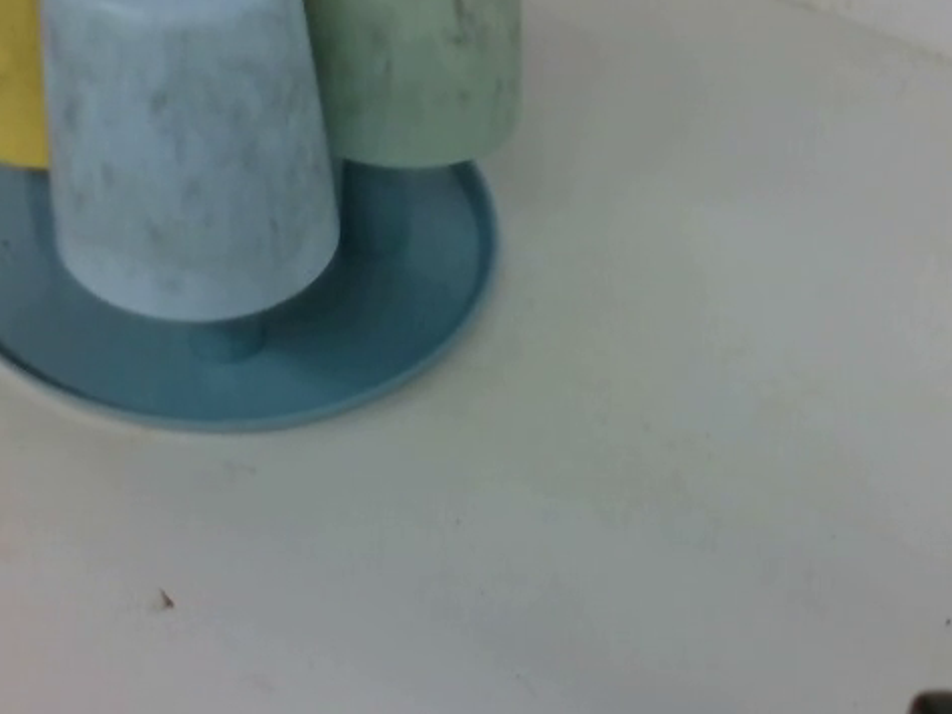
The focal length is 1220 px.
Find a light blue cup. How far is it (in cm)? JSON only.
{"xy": [192, 167], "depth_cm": 31.9}
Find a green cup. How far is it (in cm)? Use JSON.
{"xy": [415, 25], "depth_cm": 35.5}
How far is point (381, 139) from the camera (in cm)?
38.2
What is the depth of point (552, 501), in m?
0.38
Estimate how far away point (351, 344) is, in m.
0.41
